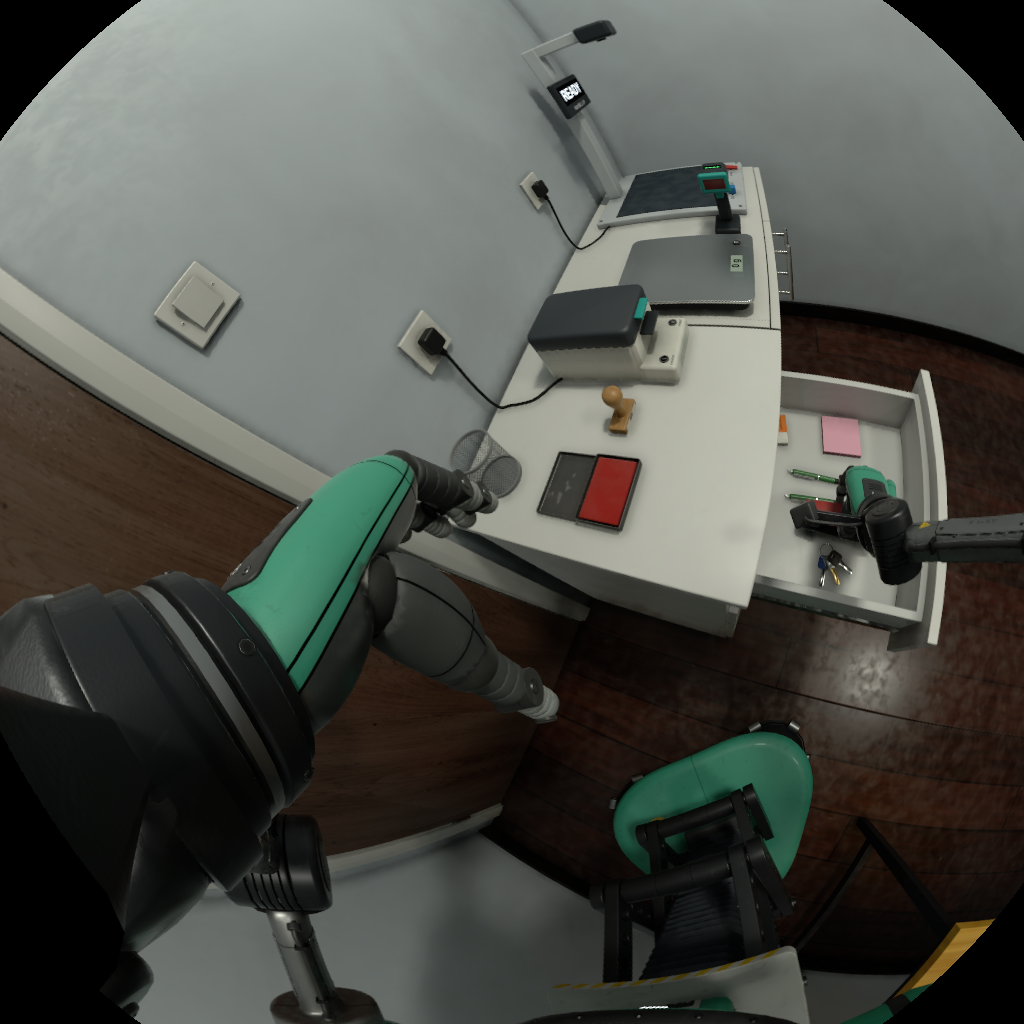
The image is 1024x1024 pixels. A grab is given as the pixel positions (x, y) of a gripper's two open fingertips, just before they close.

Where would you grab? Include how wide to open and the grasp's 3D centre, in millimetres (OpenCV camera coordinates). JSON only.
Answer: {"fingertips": [[593, 406], [639, 399]], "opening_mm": 73, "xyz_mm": [157, -164, 542]}

